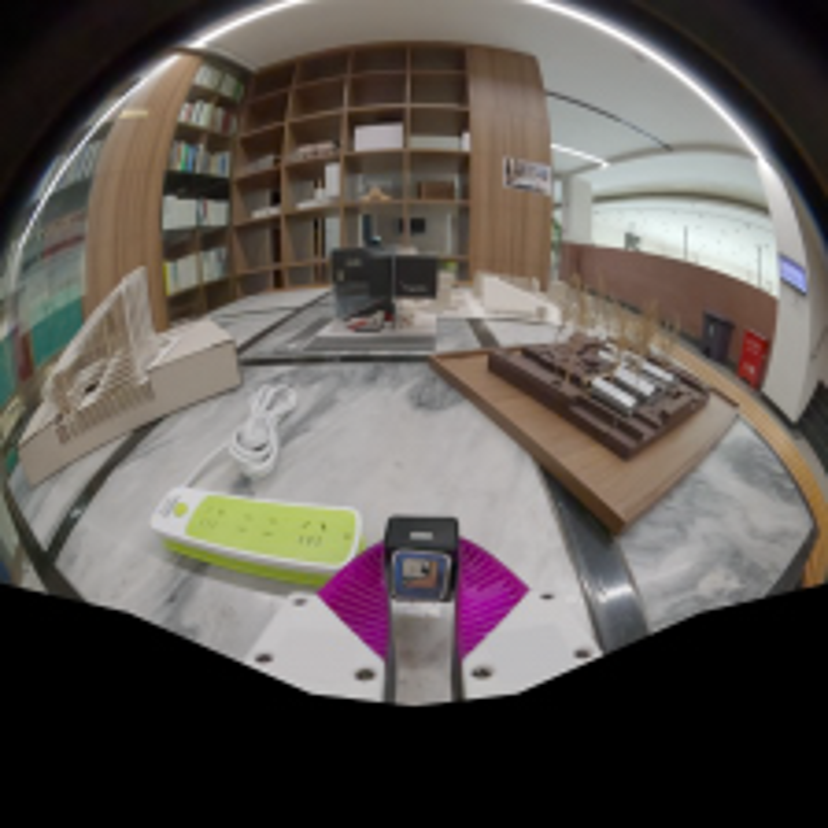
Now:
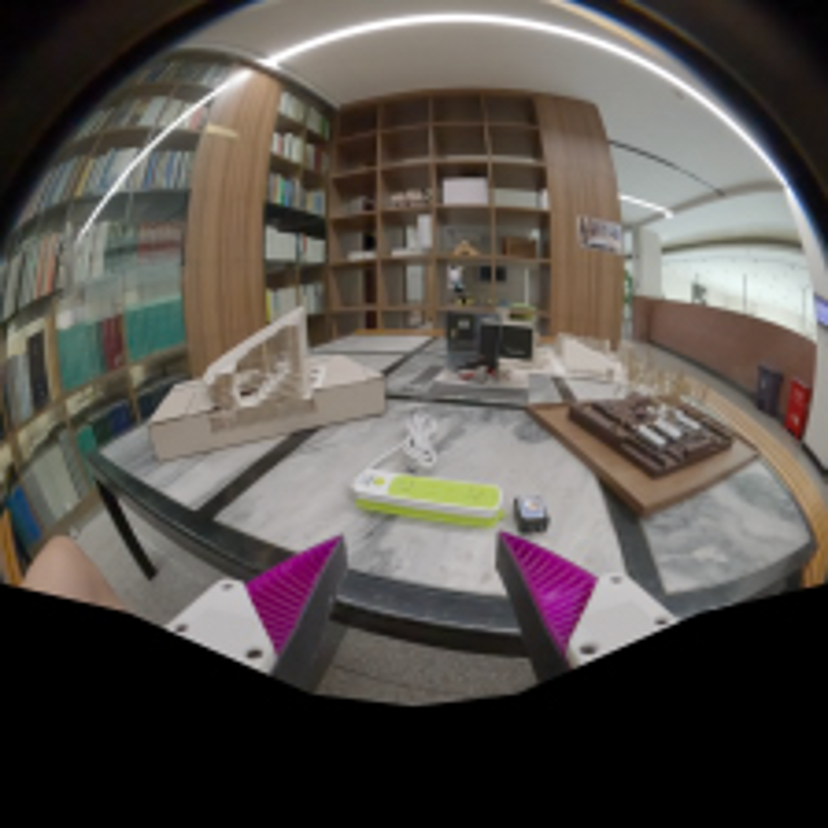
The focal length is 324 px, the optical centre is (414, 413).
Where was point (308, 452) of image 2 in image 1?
[140, 457]
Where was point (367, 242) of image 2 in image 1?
[274, 198]
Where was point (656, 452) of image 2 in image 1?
[623, 418]
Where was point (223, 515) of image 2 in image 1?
[60, 559]
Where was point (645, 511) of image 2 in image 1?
[621, 523]
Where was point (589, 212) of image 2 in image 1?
[515, 154]
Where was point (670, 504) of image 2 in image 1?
[657, 502]
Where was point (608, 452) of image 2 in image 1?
[549, 421]
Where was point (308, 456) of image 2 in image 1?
[138, 463]
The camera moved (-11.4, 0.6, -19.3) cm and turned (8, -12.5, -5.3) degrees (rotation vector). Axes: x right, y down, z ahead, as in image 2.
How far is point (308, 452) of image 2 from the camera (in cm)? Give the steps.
Same point in image 1: (140, 457)
Lens distortion: too large to triangulate
Depth: about 58.1 cm
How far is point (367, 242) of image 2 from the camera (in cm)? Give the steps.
Same point in image 1: (274, 198)
Lens distortion: too large to triangulate
Depth: about 355.3 cm
